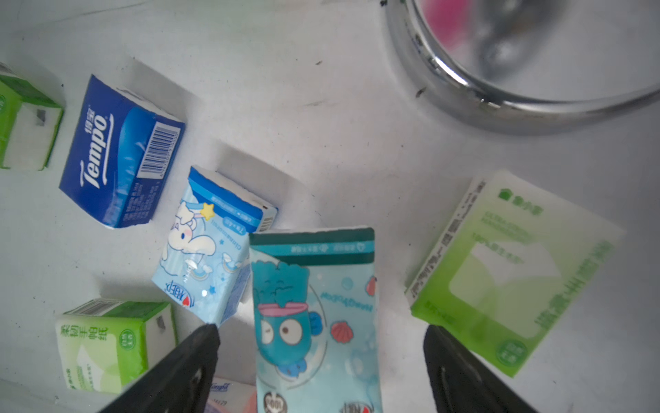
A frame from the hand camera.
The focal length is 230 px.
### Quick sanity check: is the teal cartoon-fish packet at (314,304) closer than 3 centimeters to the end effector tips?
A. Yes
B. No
A. Yes

